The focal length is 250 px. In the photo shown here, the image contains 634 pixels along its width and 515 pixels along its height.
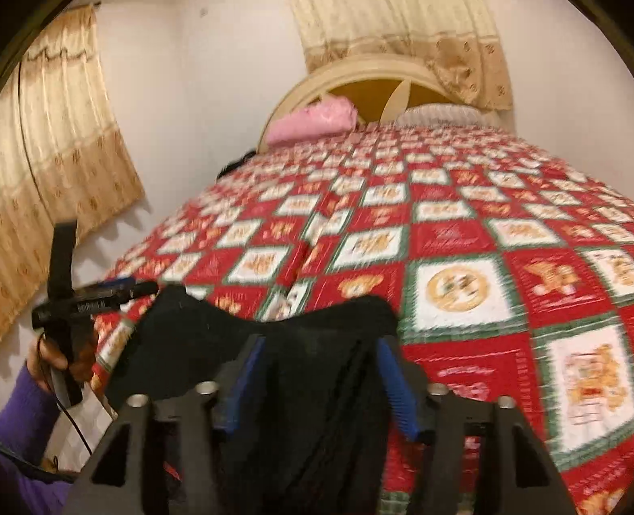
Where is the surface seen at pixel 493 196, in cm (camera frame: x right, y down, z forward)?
(30.8, -11.4, 34.8)

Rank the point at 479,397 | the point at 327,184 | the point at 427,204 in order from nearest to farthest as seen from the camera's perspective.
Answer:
the point at 479,397
the point at 427,204
the point at 327,184

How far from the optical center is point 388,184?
0.48m

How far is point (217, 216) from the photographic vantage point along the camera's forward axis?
0.61 metres

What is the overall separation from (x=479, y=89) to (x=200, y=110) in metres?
2.23

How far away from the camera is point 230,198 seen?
0.73 m

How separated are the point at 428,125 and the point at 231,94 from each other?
156.6cm

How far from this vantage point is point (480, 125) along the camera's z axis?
1124 mm

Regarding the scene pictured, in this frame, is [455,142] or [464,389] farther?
[455,142]

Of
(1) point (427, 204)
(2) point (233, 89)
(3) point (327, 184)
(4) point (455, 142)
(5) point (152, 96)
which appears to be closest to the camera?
(1) point (427, 204)

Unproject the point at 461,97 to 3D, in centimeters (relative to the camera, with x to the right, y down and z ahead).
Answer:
(96.3, -111.1, 121.9)

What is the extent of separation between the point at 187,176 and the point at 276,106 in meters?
0.90

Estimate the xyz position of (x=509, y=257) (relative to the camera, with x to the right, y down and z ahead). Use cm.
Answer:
(17.7, -0.3, 17.9)

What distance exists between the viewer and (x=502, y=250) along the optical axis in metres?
0.19

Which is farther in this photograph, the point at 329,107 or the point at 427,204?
the point at 329,107

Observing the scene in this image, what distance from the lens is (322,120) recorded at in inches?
52.75

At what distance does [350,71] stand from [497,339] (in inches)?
73.19

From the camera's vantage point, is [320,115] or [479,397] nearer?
[479,397]

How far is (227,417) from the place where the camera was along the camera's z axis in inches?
2.36

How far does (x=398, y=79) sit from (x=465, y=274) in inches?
67.86

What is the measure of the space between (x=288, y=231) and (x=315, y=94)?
161.9 cm

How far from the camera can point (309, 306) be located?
0.24 meters

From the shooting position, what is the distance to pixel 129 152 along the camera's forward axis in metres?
1.26
